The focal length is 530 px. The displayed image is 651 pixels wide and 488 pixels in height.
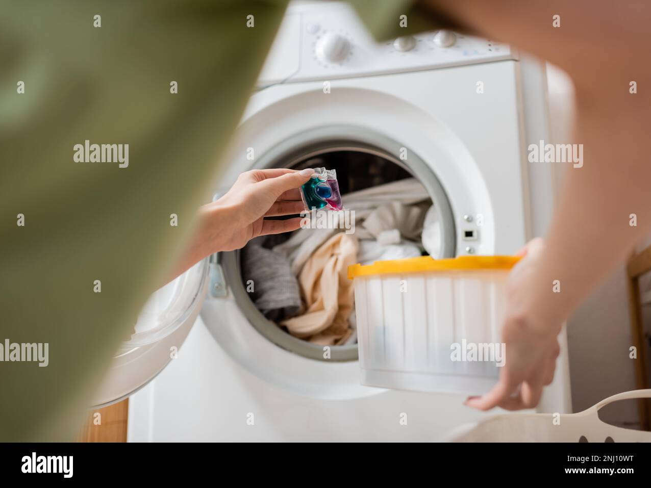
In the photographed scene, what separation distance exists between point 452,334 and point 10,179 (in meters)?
0.48

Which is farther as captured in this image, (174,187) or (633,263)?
(633,263)

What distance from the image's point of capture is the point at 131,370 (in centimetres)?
73

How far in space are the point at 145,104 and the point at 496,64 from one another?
2.67ft

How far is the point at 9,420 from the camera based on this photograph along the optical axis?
21 centimetres

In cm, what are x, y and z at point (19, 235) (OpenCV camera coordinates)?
(-12, 0, 21)

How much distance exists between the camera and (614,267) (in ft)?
0.88

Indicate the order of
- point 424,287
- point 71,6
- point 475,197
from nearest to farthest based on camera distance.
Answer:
point 71,6, point 424,287, point 475,197

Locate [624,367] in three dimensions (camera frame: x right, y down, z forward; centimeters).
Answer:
(75, 31, 132)

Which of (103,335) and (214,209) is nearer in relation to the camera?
(103,335)

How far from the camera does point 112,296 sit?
0.22 meters

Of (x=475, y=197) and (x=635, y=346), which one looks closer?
(x=475, y=197)

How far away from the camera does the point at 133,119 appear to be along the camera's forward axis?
220 mm

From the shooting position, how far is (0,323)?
21cm

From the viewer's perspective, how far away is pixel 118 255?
22 cm

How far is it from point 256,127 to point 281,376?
45 centimetres

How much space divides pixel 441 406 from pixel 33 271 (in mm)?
751

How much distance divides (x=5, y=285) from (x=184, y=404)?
2.58 feet

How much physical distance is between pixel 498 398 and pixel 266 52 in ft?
0.96

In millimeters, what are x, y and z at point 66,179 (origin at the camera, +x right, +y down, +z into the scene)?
(-104, -26, 213)

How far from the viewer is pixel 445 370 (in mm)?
592

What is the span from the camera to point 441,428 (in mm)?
843

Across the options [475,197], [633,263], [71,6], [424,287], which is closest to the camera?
[71,6]
